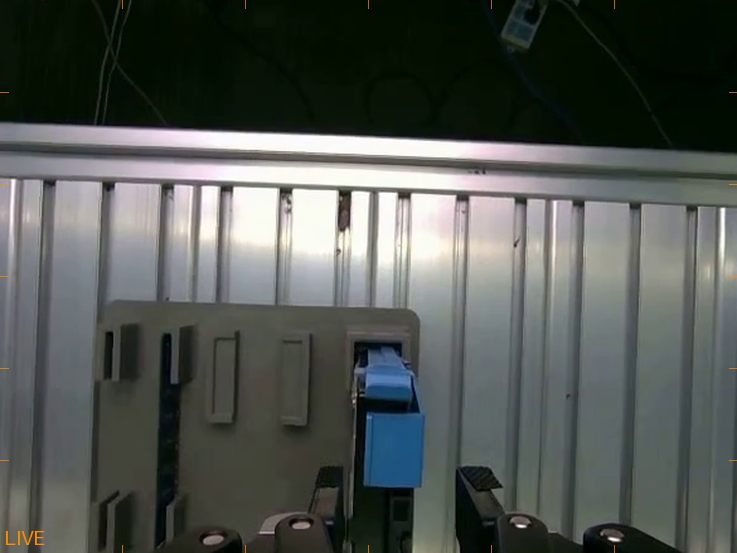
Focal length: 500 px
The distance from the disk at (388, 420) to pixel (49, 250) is 285 mm.
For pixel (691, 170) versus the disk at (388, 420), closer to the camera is the disk at (388, 420).
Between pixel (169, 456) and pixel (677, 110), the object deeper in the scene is pixel (677, 110).
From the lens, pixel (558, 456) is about 335 mm away.
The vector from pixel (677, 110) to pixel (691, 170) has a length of 1065 mm.
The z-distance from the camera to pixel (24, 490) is 330 mm.
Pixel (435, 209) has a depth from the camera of 341 mm.
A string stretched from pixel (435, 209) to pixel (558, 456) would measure 188 mm.
